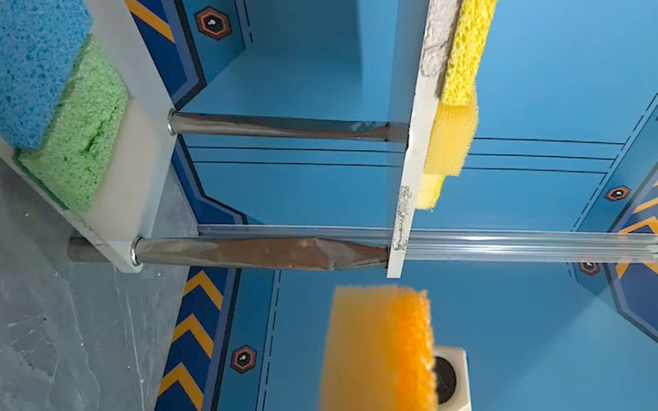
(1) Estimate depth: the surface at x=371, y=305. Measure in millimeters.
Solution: It's about 83 mm away.
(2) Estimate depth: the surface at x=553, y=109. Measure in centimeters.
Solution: Roughly 68.8 cm.
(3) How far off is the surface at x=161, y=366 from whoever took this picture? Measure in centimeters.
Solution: It's 79.5 cm away.
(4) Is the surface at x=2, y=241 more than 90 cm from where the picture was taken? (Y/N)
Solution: N.
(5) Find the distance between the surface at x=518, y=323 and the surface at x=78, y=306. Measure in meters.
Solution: Close to 0.711 m.
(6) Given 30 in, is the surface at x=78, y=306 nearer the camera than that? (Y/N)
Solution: Y.
